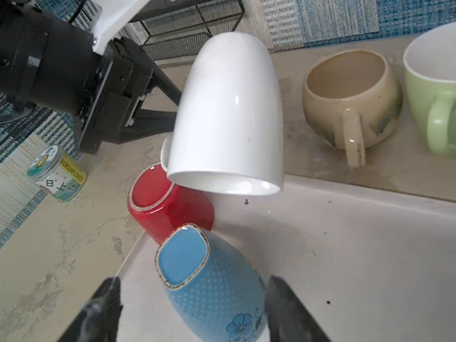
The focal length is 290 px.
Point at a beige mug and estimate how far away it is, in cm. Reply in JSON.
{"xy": [349, 78], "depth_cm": 35.4}
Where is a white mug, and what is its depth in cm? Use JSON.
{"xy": [222, 151], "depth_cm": 17.6}
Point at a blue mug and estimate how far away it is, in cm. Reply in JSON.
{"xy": [216, 288], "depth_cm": 23.7}
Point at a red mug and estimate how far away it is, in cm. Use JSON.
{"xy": [165, 205], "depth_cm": 33.1}
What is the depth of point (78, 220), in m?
0.543
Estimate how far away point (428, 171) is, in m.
0.295
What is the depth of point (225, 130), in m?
0.181
